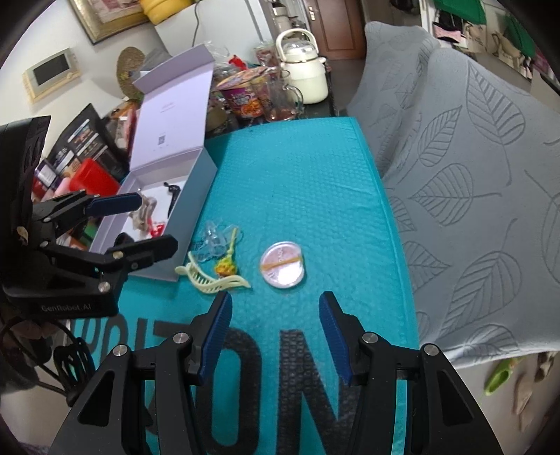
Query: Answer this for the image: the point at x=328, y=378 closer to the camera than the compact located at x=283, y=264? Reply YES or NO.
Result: YES
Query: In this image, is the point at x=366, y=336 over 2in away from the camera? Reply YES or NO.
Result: YES
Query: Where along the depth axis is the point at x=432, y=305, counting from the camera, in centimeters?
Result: around 25.4cm
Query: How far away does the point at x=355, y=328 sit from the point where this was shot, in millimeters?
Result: around 83mm
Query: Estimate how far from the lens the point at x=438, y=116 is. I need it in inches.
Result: around 9.0in
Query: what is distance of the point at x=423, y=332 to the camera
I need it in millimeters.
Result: around 258mm
